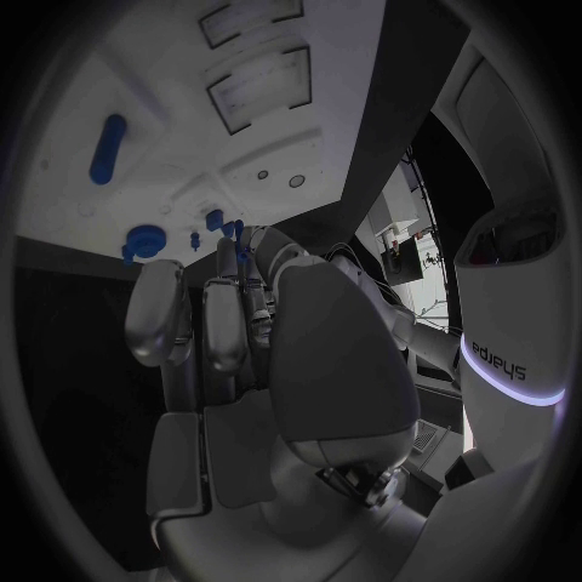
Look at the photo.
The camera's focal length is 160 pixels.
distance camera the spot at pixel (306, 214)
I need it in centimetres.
31 centimetres
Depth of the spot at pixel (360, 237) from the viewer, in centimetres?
150 centimetres
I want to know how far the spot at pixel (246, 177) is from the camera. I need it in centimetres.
17 centimetres
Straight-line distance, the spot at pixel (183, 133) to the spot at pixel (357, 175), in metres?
0.24 metres
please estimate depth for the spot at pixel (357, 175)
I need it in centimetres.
23 centimetres
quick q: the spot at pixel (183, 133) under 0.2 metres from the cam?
yes
